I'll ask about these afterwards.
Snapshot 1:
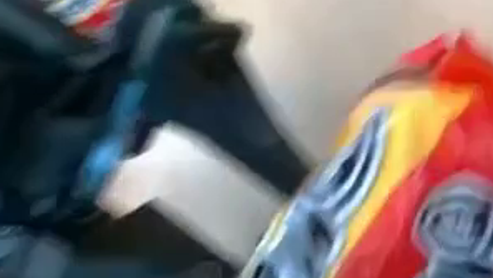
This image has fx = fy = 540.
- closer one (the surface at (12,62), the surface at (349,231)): the surface at (349,231)
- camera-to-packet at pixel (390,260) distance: 8.6cm
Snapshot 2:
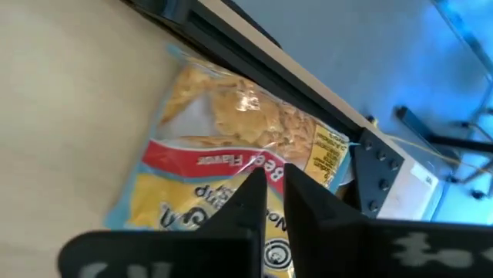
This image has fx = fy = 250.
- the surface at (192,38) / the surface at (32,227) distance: 13.2cm
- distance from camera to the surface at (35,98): 12.6cm
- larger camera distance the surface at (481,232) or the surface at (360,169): the surface at (360,169)
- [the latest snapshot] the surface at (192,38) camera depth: 13.6cm
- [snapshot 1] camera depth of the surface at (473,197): 8.5cm
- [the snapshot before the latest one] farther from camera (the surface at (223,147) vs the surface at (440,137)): the surface at (223,147)
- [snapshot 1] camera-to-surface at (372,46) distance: 19.0cm
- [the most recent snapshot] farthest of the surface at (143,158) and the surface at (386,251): the surface at (143,158)
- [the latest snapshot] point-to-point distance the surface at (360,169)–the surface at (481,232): 15.3cm
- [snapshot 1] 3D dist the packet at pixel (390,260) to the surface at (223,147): 9.1cm
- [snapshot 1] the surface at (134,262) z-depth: 18.5cm
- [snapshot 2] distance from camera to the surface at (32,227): 13.2cm
